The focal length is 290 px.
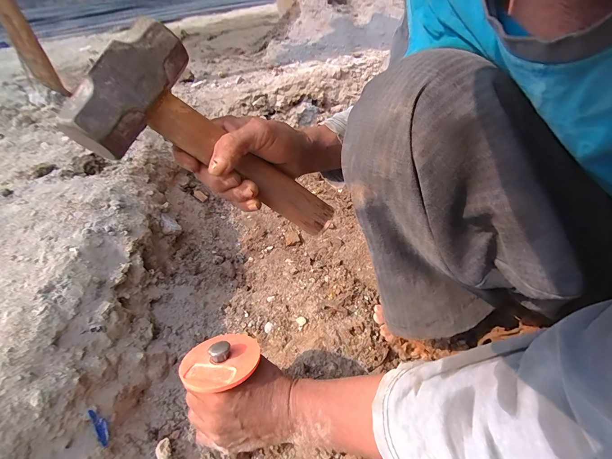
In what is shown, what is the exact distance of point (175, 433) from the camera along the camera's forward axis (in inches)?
12.90

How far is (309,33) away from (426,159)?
1238mm

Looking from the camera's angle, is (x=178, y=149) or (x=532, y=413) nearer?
(x=532, y=413)

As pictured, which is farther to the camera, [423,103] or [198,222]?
[198,222]

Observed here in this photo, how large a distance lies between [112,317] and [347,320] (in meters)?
0.326

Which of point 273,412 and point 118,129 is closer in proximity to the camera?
point 118,129

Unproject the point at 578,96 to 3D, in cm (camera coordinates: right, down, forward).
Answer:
(13.7, -6.7, 14.4)

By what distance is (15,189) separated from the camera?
0.474 meters

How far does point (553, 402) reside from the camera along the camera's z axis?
142mm

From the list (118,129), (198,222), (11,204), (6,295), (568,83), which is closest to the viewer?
(568,83)

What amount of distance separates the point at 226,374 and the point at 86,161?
0.483 meters

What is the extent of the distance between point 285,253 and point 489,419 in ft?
1.528

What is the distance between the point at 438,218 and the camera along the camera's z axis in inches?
7.61

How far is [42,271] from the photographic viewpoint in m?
0.352

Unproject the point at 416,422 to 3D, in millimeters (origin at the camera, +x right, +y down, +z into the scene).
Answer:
(73, 128, 190)

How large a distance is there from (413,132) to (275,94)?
0.775 m

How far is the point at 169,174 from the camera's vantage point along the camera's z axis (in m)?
0.618

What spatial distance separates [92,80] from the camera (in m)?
0.201

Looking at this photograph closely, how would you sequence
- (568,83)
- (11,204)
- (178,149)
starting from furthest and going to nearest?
(11,204) → (178,149) → (568,83)

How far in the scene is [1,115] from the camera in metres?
0.797

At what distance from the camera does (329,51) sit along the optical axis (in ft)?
3.510

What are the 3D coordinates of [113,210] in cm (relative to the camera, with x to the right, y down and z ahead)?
(-30.0, -2.9, 44.4)

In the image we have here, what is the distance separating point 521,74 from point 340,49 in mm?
1076
